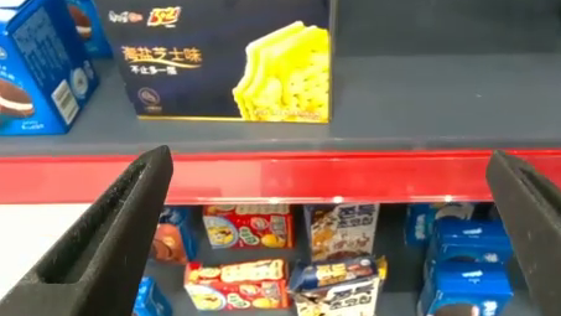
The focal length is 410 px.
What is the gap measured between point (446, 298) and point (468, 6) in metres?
0.327

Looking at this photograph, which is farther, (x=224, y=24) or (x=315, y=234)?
(x=315, y=234)

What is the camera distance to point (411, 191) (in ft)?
0.930

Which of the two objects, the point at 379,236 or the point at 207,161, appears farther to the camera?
the point at 379,236

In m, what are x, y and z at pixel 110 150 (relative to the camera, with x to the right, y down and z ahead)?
(-0.123, -0.005, 0.300)

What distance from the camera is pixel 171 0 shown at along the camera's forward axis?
251 millimetres

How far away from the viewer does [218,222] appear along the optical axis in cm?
63.1

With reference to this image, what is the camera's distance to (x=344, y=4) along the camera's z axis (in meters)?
0.439

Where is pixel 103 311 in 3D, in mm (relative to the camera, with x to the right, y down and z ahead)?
(-36, 31, 81)

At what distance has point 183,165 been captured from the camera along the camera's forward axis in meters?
0.292

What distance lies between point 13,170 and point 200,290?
0.308 metres

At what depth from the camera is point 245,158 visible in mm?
287

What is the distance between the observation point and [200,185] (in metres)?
0.294

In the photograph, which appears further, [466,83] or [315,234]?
[315,234]

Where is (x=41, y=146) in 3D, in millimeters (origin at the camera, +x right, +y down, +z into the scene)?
(-175, -8, 304)

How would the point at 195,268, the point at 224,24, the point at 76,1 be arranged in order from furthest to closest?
the point at 195,268 → the point at 76,1 → the point at 224,24

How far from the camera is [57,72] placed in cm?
30.4

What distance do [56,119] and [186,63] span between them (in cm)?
11.0

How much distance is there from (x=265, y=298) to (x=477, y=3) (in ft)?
1.444

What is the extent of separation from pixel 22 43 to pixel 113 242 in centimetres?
24.2

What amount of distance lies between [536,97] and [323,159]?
0.583 feet

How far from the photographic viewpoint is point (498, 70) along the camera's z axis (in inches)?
13.30

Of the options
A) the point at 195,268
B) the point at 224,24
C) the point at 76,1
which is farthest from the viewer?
the point at 195,268
